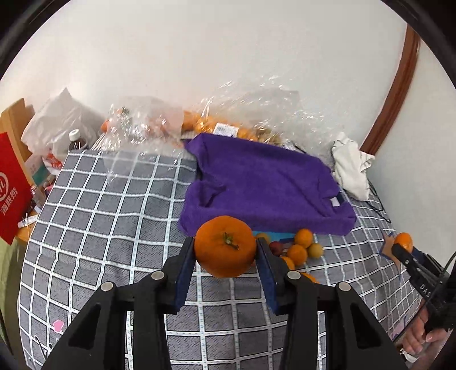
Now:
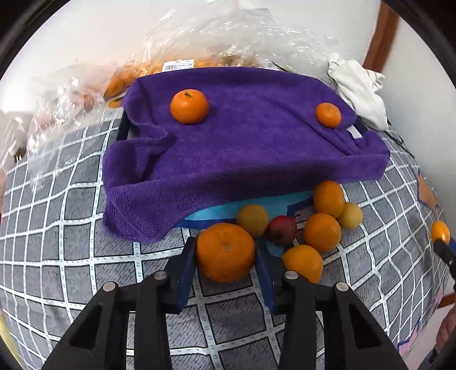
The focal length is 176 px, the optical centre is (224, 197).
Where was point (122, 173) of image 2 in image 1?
[198, 200]
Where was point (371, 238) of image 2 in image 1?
[329, 267]
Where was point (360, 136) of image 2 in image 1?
[338, 204]
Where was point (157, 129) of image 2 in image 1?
[216, 179]
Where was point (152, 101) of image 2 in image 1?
[209, 155]
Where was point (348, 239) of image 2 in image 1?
[312, 263]
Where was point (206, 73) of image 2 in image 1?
[245, 144]
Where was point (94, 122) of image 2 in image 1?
[164, 154]
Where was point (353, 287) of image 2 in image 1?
hidden
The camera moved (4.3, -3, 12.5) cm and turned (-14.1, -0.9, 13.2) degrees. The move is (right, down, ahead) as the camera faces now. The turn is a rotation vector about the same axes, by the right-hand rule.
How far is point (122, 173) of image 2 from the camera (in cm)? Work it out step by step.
In image 1: (198, 200)
Lens distortion: too large to triangulate
Estimated depth ~ 11.8 cm
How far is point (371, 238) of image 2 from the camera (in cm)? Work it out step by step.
In image 1: (329, 267)
Lens distortion: too large to triangulate
Estimated depth ~ 13.5 cm
